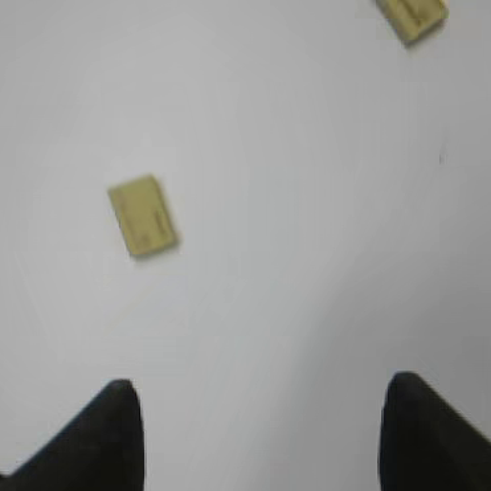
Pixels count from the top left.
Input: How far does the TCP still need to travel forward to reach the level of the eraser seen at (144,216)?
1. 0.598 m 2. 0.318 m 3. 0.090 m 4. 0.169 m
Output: 4. 0.169 m
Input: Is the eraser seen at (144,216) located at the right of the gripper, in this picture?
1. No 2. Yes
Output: 1. No
